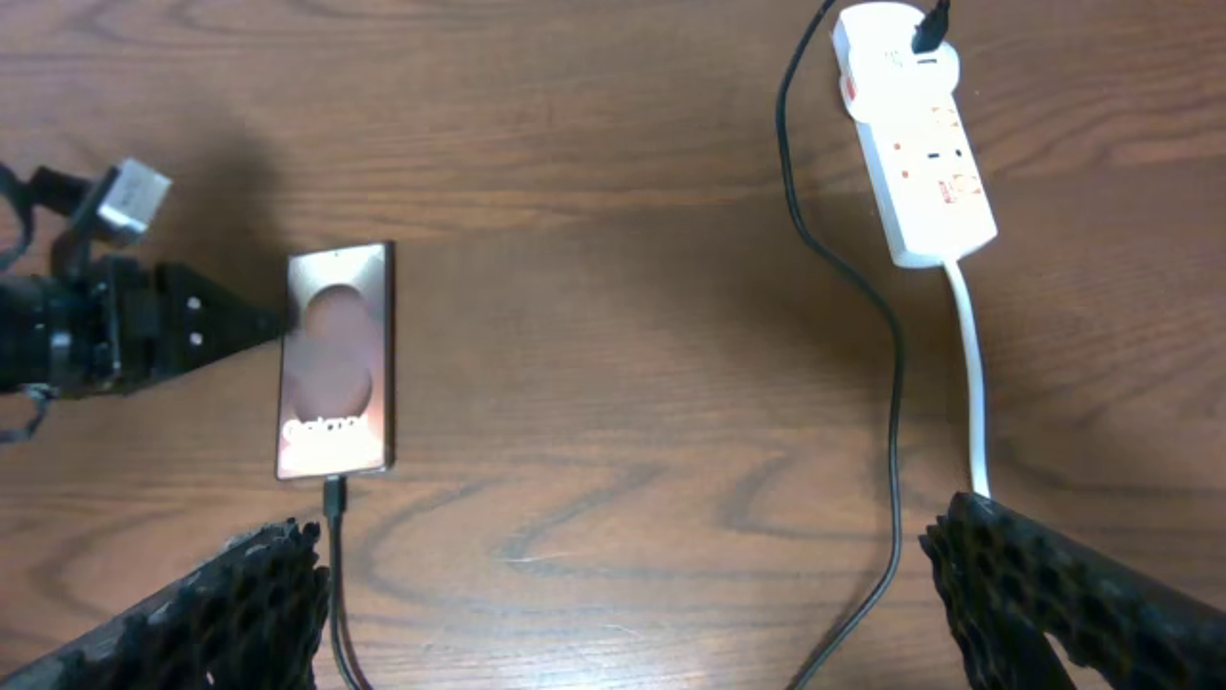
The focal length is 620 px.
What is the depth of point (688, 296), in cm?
42.6
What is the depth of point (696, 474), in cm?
38.9
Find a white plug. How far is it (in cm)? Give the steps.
Position in the image: (895, 83)
Edges: (862, 143), (960, 121)
Size in the image = sqrt((960 - 862)^2 + (143 - 121)^2) = 100 px
Real size ≈ 6.6 cm
Distance = focal length * real size / size in the image = 620 * 6.6 / 100 = 40.9 cm
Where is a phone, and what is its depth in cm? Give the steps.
Position in the image: (334, 420)
Edges: (335, 250), (335, 474)
Size in the image = 474 - 250 = 224 px
Real size ≈ 15.9 cm
Distance = focal length * real size / size in the image = 620 * 15.9 / 224 = 44.0 cm
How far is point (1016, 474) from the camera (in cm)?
37.4
